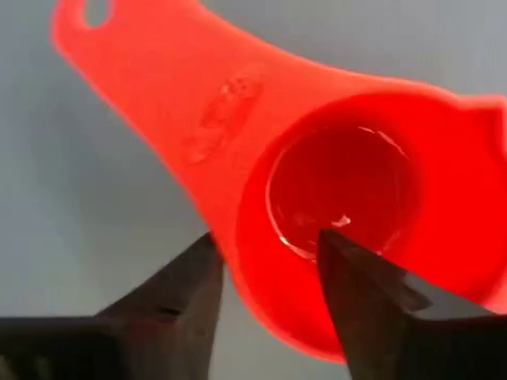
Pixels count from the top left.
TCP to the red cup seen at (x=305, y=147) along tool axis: 0.021 meters
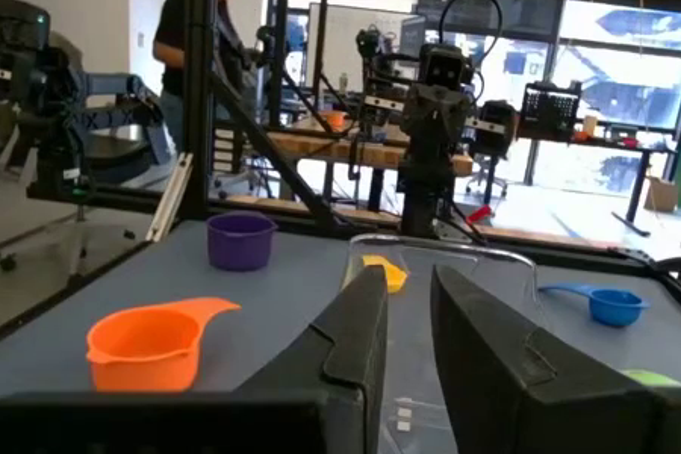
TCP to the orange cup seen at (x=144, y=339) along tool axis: 0.222 meters
